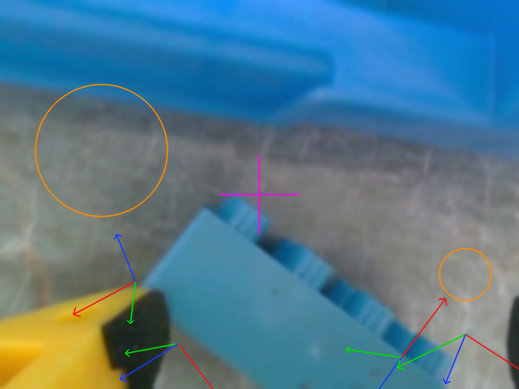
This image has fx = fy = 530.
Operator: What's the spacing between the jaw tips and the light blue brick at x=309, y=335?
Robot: 11 mm
